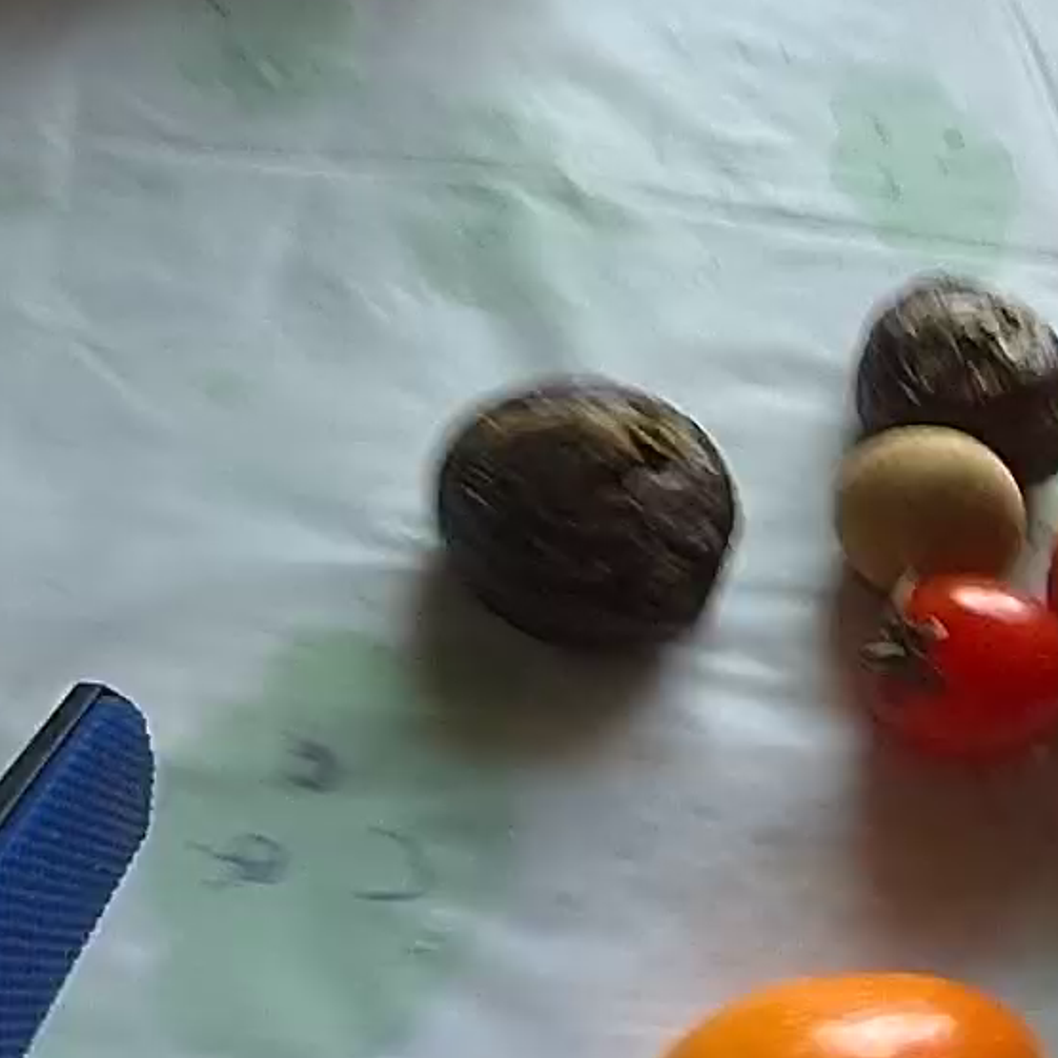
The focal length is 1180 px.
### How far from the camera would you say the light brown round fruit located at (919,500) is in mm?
I'd estimate 162 mm.

